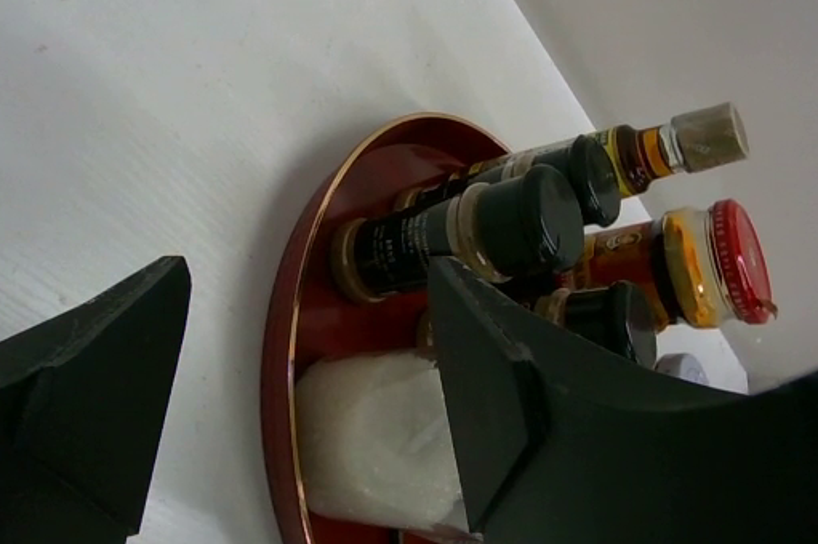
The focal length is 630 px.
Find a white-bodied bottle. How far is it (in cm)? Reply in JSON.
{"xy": [370, 440], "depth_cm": 22.2}
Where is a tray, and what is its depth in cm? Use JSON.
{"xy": [282, 338], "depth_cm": 24.0}
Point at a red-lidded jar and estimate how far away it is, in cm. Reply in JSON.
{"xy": [722, 264], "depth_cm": 30.6}
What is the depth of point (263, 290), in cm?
26.1
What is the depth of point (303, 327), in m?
0.268
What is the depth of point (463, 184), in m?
0.312
